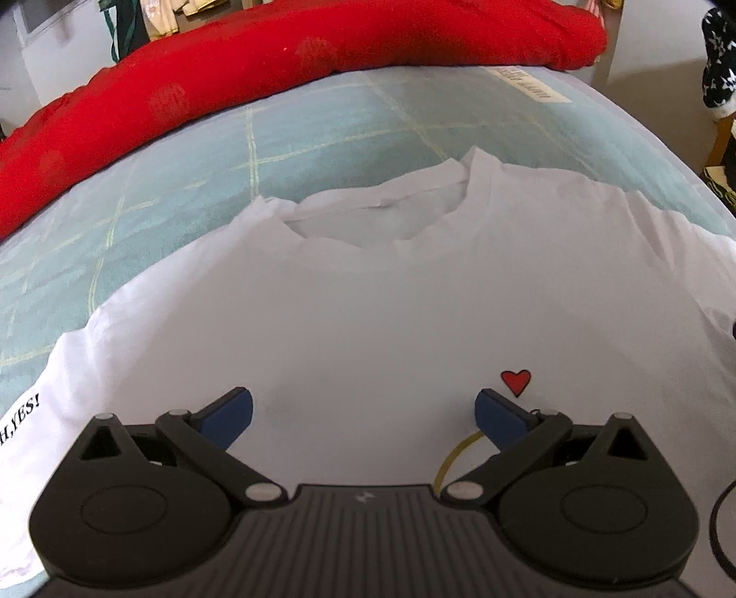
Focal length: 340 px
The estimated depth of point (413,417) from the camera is 0.150 metres.
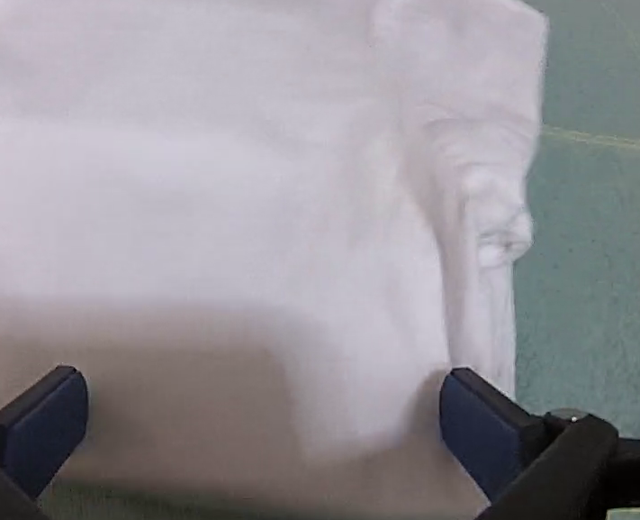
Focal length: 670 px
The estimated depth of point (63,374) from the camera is 0.129 metres.
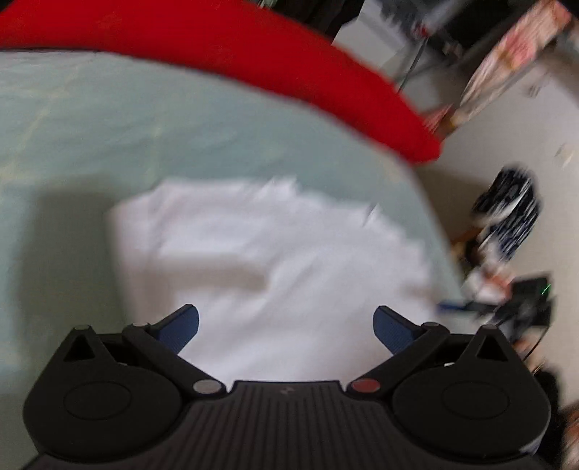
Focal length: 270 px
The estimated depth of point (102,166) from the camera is 0.189 metres.
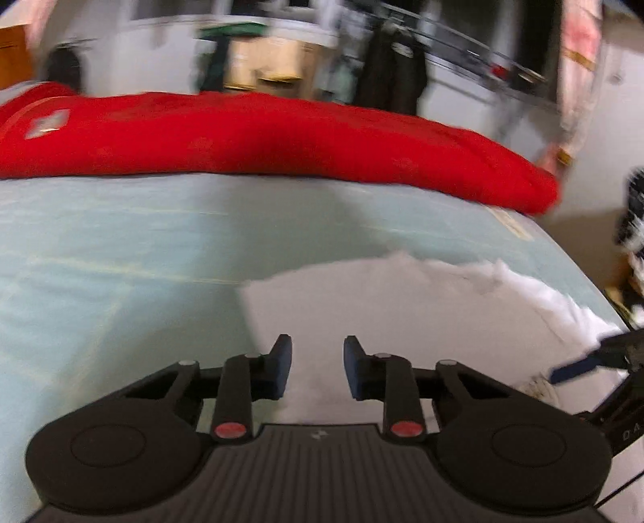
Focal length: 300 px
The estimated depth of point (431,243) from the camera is 0.433 metres.
